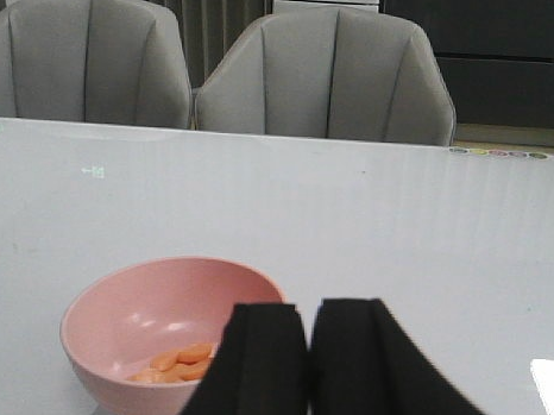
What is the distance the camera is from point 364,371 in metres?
0.09

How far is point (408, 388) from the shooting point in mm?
84

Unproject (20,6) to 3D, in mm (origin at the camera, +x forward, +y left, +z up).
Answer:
(1171, 506, 398)

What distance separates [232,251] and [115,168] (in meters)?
0.27

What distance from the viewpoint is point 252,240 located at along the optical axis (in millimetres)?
579

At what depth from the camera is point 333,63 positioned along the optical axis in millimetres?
1150

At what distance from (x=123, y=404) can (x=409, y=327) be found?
0.753 ft

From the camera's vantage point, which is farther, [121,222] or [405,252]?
[121,222]

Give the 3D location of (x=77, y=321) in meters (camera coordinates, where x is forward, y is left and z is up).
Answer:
(0.361, 0.120, -0.068)

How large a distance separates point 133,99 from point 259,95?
25.2 centimetres

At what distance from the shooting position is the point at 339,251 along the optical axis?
563 mm

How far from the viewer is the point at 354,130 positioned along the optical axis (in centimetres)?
113.9

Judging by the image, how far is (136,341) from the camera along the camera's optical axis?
40.0cm

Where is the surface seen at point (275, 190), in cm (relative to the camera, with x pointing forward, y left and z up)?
(69.6, 0.2, 2.0)

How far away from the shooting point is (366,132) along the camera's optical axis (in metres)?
1.13

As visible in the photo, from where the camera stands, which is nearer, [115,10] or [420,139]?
[420,139]

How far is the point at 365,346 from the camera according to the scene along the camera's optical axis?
0.10 meters

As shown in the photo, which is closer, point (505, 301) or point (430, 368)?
point (430, 368)

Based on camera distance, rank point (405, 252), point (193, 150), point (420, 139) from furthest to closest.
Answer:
point (420, 139) → point (193, 150) → point (405, 252)

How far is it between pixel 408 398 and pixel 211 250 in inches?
19.14

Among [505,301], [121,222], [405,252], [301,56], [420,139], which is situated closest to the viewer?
[505,301]

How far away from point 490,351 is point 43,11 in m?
1.09

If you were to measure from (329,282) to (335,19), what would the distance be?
77.9 centimetres
